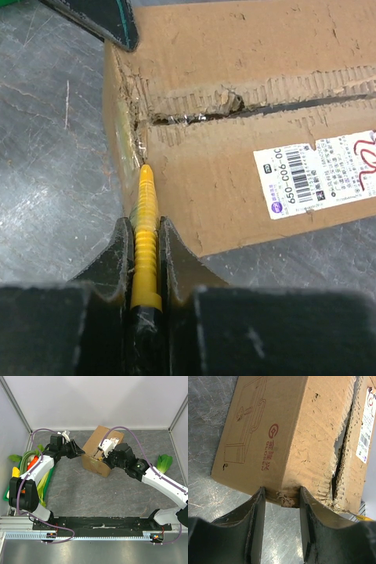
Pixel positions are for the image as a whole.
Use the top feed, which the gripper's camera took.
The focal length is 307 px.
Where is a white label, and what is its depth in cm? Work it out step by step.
Location: (330, 176)
Edges: (324, 139), (338, 204)
Size in the image = sqrt((338 - 324)^2 + (204 - 139)^2) = 66 px
Actual size ≈ 5.0 cm
Distance from the camera = focal length * actual size / size in the image = 307 * 5.0 / 66 = 23.3 cm
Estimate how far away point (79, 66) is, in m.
0.411
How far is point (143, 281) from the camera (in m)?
0.095
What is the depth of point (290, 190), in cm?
21.8
